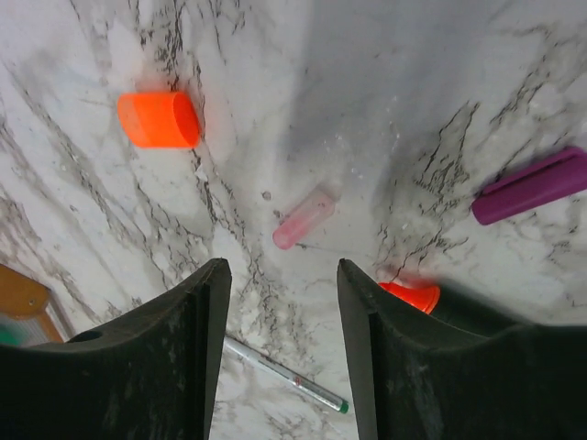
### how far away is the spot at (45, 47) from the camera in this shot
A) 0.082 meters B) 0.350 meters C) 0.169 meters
C

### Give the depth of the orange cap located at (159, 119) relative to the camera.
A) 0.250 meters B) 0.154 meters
B

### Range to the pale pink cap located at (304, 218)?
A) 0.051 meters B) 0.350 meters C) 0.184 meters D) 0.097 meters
C

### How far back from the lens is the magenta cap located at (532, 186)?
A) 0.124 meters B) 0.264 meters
A

